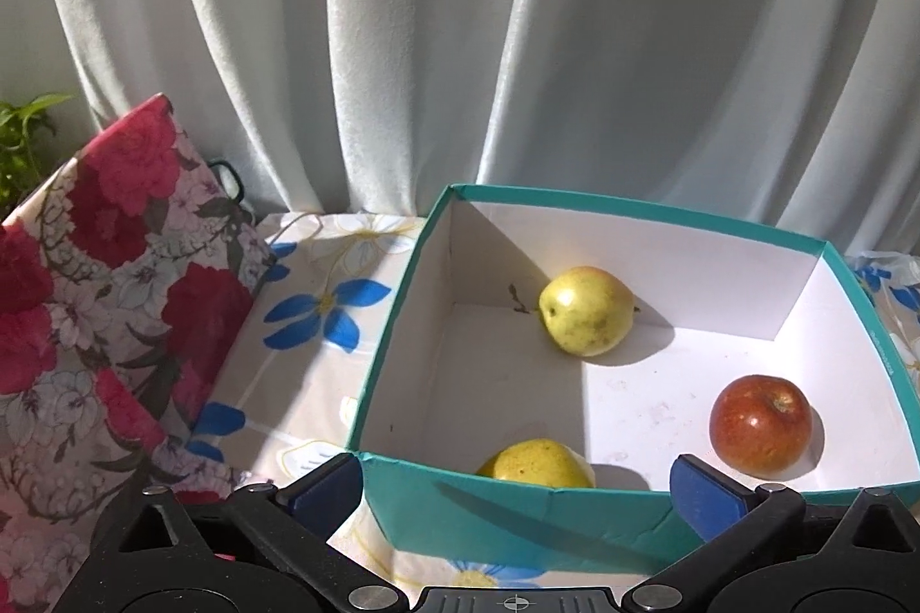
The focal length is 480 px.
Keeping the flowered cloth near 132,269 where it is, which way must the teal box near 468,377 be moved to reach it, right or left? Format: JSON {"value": "left"}
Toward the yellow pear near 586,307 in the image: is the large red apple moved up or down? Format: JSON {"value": "up"}
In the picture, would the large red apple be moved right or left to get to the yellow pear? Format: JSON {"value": "left"}
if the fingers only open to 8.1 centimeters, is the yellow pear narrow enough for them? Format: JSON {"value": true}
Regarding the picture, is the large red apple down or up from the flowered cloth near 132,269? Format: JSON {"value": "down"}
